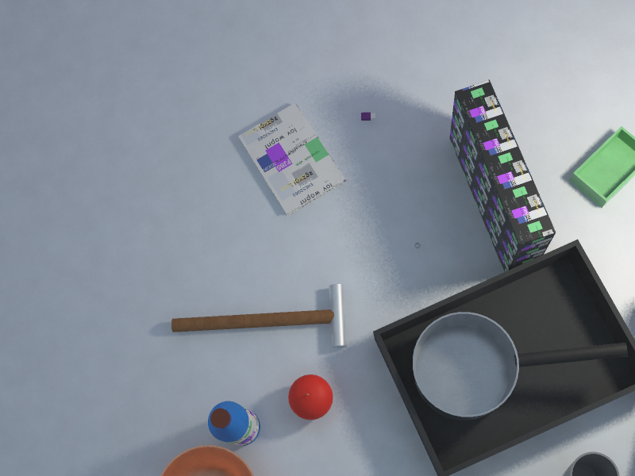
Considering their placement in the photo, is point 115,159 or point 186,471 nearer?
point 186,471

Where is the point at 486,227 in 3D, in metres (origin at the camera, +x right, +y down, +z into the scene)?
(0.304, -0.019, 1.516)

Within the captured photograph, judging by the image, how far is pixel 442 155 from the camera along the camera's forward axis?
157.5cm

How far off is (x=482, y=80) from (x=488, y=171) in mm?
326

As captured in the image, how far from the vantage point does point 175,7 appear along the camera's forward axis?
172.8cm

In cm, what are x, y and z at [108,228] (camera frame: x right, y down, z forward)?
(-39.7, -1.9, 160.2)

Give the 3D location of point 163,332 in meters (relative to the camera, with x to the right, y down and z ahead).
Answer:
(-0.280, 0.172, 1.531)

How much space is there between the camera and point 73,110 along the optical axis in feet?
5.521

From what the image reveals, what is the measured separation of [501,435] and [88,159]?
0.927 metres

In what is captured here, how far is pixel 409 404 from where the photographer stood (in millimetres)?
1376

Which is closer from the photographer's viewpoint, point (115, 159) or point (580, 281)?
point (580, 281)

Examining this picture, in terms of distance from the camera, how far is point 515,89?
5.245 feet

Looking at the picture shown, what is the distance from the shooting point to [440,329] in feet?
4.809

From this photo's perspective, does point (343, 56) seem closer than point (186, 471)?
No

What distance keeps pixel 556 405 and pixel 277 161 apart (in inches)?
26.11

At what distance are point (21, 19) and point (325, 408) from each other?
40.64 inches

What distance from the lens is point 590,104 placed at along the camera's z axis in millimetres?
1574

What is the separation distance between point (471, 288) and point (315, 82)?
0.520 metres

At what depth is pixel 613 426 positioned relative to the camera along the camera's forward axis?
1.405 metres

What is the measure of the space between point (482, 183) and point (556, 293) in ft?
0.786

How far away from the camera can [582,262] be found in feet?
4.690
